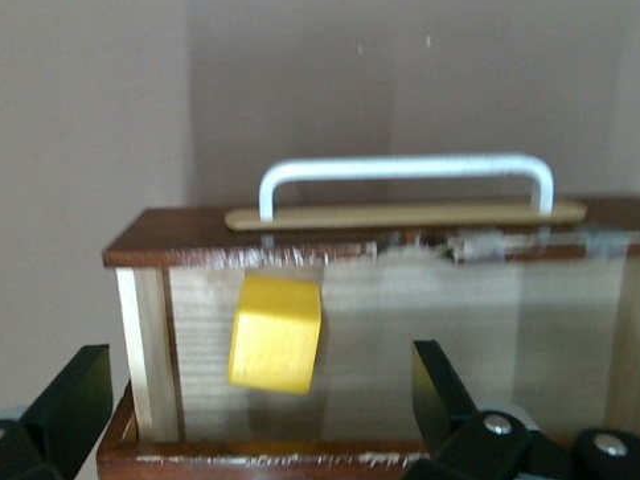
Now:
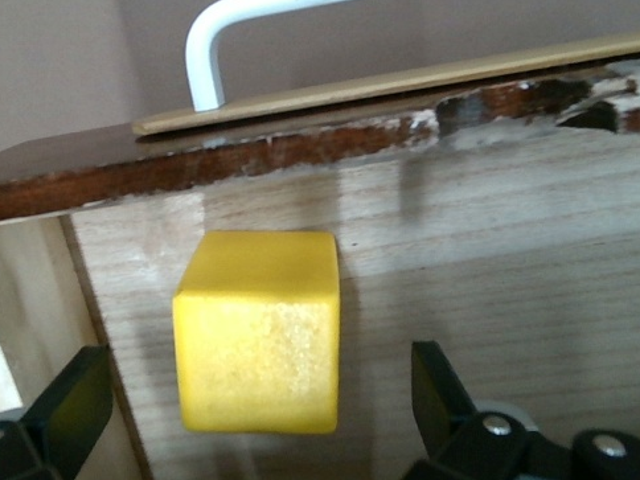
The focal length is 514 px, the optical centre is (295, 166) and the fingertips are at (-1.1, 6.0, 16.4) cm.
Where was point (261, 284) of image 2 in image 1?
[281, 310]
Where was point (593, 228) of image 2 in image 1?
[463, 300]
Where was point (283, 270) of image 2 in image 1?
[293, 304]
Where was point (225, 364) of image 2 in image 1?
[256, 350]
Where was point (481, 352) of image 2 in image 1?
[395, 362]
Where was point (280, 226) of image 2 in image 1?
[288, 277]
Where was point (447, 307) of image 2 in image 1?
[377, 334]
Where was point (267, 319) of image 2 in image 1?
[282, 329]
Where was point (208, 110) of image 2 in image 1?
[267, 221]
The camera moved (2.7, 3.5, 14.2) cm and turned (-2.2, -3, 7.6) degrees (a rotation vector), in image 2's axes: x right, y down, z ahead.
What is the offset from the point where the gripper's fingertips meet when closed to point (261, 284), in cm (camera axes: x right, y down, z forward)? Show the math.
In image 1: (281, 310)
Lens distortion: small
Corrected for the turn = (281, 310) rotated by (2.2, 3, -7.6) degrees = (326, 288)
Disparity in x = 326 - 261 = 65 px
Pixels from centre = 326 - 295 = 31 px
Depth = (focal length × move right - pixels from centre × move ahead) / disparity = (514 × 2.7 - 31 × 14.2) / 65 = (1387.8 - 440.2) / 65 = 947.6 / 65 = 14.6 cm
Right of the camera = (x - centre x) × depth / focal length = (261 - 295) × 14.6 / 514 = -1.0 cm
Down from the camera = (y - centre y) × depth / focal length = (284 - 166) × 14.6 / 514 = 3.4 cm
From the fingertips = (right, down, depth) - fingertips = (-1.0, 3.4, 14.6) - (-1.1, 6.0, 16.4) = (0.1, -2.6, -1.8) cm
If I closed now, would that point be between the fingertips? no
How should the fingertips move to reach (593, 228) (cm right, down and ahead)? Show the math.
In image 1: (463, 300)
Lens distortion: small
Corrected for the turn = (463, 300) rotated by (2.2, 3, -7.6) degrees = (507, 256)
Disparity in x = 507 - 593 = -86 px
Pixels from centre = 507 - 295 = 212 px
Depth = (focal length × move right - pixels from centre × move ahead) / disparity = (514 × 2.7 - 212 × 14.2) / (-86) = (1387.8 - 3010.4) / (-86) = -1622.6 / (-86) = 18.9 cm
Right of the camera = (x - centre x) × depth / focal length = (593 - 295) × 18.9 / 514 = 11.0 cm
Down from the camera = (y - centre y) × depth / focal length = (228 - 166) × 18.9 / 514 = 2.3 cm
From the fingertips = (right, down, depth) - fingertips = (11.0, 2.3, 18.9) - (-1.1, 6.0, 16.4) = (12.1, -3.7, 2.5) cm
If I closed now, would that point be between the fingertips? no
